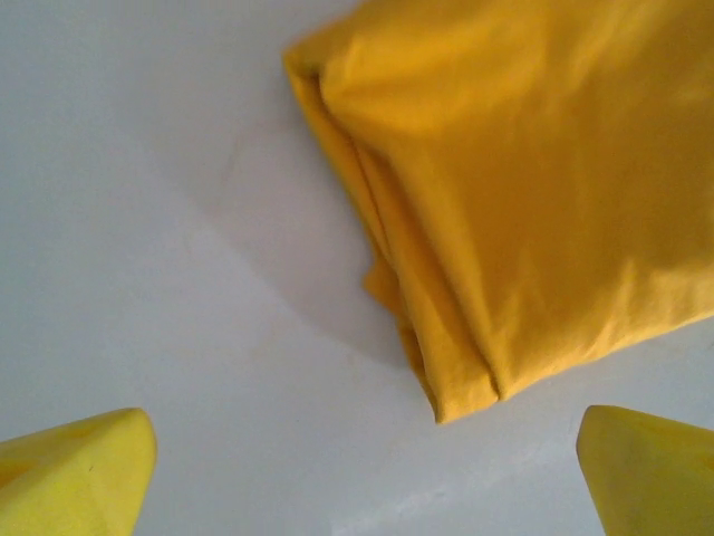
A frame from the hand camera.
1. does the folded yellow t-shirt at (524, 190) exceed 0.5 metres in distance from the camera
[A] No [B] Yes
A
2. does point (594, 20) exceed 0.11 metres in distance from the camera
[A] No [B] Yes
B
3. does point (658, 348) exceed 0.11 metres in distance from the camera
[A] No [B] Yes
B
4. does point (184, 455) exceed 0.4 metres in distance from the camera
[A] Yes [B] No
B
